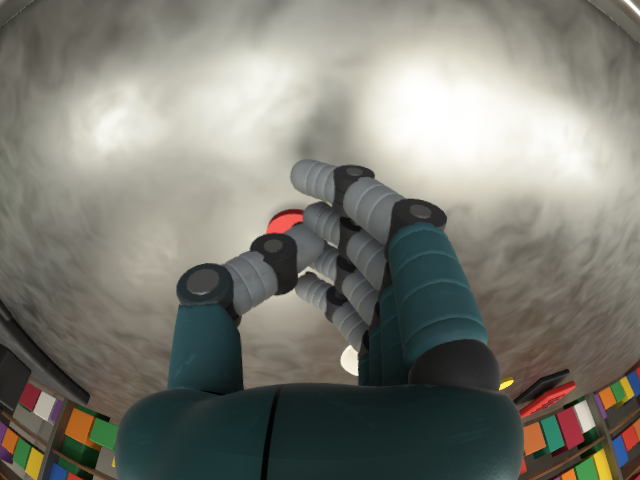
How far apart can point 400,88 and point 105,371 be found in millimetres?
815

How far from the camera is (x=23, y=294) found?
346mm

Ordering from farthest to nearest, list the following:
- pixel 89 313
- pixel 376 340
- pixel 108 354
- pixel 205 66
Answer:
pixel 108 354, pixel 89 313, pixel 205 66, pixel 376 340

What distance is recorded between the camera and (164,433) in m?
0.033

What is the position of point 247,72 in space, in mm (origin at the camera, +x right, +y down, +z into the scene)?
(-52, -120, 171)

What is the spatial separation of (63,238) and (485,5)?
0.508 m

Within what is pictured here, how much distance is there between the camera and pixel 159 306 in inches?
12.84

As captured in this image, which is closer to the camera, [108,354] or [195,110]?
[195,110]

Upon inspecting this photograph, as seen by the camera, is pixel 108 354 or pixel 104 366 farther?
pixel 104 366

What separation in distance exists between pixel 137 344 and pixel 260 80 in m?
0.463

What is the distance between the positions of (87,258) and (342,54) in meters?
0.373

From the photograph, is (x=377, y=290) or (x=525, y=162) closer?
(x=377, y=290)

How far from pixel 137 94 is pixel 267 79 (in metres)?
0.111

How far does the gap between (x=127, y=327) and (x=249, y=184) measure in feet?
1.135

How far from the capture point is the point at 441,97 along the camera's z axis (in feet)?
0.591

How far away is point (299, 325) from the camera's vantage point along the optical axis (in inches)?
13.37

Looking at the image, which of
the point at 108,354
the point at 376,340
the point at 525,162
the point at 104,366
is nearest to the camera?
the point at 376,340

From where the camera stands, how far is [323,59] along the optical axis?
6.58 inches

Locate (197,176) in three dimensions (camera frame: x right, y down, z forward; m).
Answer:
(-0.105, -0.054, 0.220)

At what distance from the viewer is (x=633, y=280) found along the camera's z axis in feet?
1.068

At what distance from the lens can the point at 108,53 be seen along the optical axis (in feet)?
0.481

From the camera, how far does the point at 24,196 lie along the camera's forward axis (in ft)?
0.714

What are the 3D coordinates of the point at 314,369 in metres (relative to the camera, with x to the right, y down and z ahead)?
(-0.009, 0.206, 0.412)
